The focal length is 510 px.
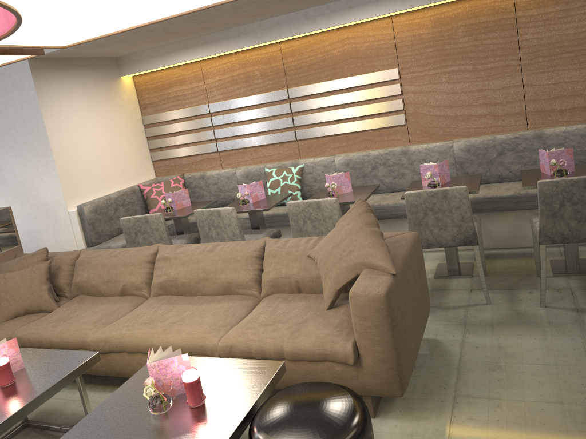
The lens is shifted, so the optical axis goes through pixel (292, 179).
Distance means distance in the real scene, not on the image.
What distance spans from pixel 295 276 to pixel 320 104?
238 centimetres

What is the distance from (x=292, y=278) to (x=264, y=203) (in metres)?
1.41

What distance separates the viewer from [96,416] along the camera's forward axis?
1932 millimetres

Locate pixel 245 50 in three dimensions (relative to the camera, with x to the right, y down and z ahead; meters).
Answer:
(-0.47, -1.26, 4.95)

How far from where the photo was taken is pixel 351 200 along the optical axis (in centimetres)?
364

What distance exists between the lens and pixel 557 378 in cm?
231

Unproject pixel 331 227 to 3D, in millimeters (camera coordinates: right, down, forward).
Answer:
(255, 323, 3393)

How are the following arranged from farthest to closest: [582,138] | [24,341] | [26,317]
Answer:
1. [582,138]
2. [26,317]
3. [24,341]

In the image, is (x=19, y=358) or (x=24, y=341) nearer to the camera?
(x=19, y=358)

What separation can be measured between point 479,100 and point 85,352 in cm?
347

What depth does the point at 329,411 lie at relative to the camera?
1657mm

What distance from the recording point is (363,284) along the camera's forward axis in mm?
2175

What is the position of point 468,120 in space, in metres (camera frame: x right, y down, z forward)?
(1.49, -0.51, 4.31)

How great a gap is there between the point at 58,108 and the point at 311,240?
2.97m

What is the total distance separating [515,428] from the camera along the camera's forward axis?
2.05 meters

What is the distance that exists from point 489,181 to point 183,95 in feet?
10.3

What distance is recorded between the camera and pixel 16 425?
274cm

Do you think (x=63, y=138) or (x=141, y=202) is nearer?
(x=63, y=138)

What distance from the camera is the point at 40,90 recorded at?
4.42 m

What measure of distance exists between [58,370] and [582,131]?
12.6ft

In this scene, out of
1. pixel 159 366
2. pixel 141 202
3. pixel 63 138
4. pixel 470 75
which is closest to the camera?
pixel 159 366

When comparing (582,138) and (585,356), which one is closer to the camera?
(585,356)

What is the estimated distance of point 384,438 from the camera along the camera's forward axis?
213 cm
